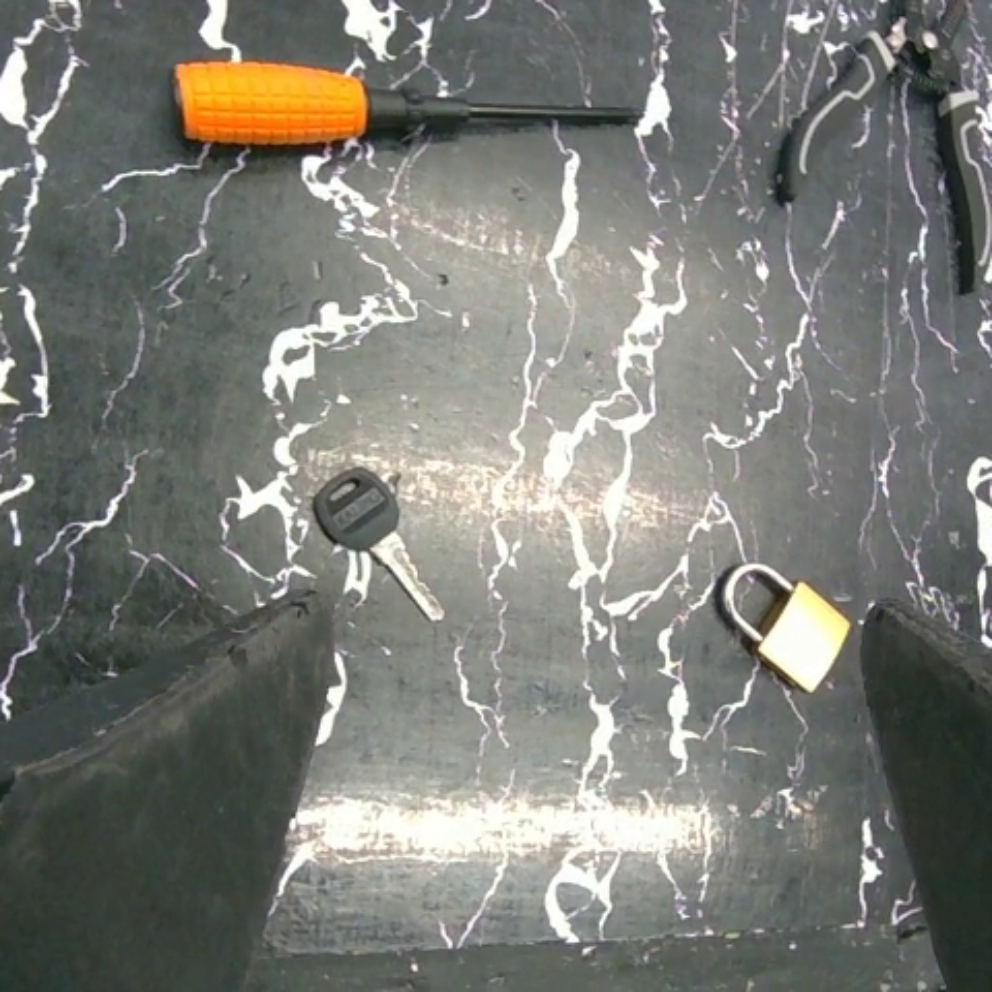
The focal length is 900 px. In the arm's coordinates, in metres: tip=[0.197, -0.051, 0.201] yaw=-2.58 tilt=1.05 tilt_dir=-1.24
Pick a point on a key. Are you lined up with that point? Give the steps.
Key: pixel (352, 505)
Spot straight below the gripper: (401, 615)
Offset right in the image ~ -0.019 m
Offset up in the image ~ 0.039 m
Image right, in the arm's axes = (cos(yaw), sin(yaw)) = (cos(-2.58), sin(-2.58)) = (-0.846, -0.533)
Image up, in the arm's axes = (-sin(yaw), cos(yaw)) = (0.533, -0.846)
Move = offset right * image right + offset up * image up = -0.019 * (-0.846, -0.533) + 0.039 * (0.533, -0.846) = (0.037, -0.023) m
Target = tip + move = (0.197, -0.051) + (0.037, -0.023) = (0.234, -0.074) m
Distance to move = sqrt(0.037**2 + (-0.023)**2) = 0.044 m
Lined up (within 0.02 m)? 0.044 >= 0.02, so no
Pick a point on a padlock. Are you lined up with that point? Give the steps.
Padlock: pixel (796, 645)
Spot straight below the gripper: (401, 615)
Offset right in the image ~ 0.159 m
Offset up in the image ~ -0.012 m
Image right, in the arm's axes = (cos(yaw), sin(yaw)) = (cos(-2.58), sin(-2.58)) = (-0.846, -0.533)
Image up, in the arm's axes = (-sin(yaw), cos(yaw)) = (0.533, -0.846)
Move = offset right * image right + offset up * image up = 0.159 * (-0.846, -0.533) + (-0.012) * (0.533, -0.846) = (-0.141, -0.075) m
Target = tip + move = (0.197, -0.051) + (-0.141, -0.075) = (0.056, -0.126) m
Distance to move = sqrt((-0.141)**2 + (-0.075)**2) = 0.160 m
Lined up (within 0.02 m)? 0.160 >= 0.02, so no
